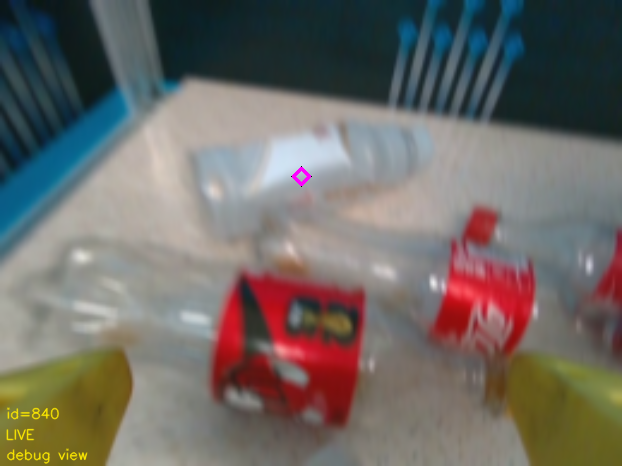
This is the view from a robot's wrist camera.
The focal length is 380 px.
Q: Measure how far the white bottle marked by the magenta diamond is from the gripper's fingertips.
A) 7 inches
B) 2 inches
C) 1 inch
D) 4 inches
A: A)
